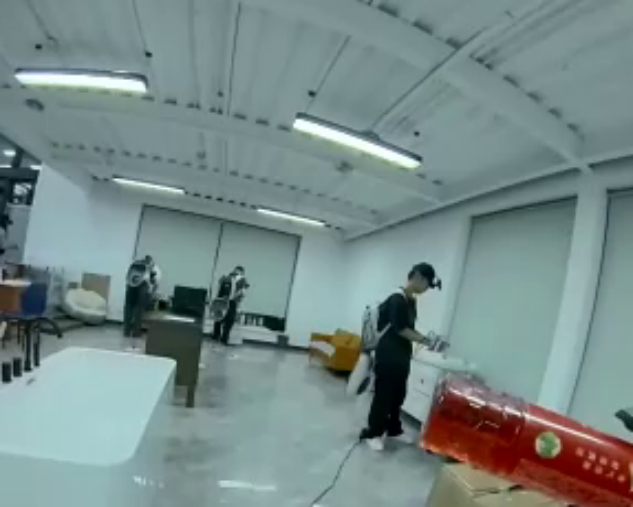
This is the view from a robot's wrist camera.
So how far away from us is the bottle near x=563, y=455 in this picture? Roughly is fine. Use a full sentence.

From the viewpoint of this photo, the bottle near x=563, y=455 is 5 inches away.

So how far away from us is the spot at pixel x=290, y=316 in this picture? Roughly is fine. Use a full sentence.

From the viewpoint of this photo, the spot at pixel x=290, y=316 is 230 inches away.

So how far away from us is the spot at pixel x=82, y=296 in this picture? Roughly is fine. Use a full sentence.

From the viewpoint of this photo, the spot at pixel x=82, y=296 is 218 inches away.

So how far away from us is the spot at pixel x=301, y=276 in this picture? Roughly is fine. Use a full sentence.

From the viewpoint of this photo, the spot at pixel x=301, y=276 is 234 inches away.

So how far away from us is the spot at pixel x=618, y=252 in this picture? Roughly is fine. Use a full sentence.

From the viewpoint of this photo, the spot at pixel x=618, y=252 is 81 inches away.

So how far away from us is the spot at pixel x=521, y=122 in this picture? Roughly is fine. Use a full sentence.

From the viewpoint of this photo, the spot at pixel x=521, y=122 is 85 inches away.

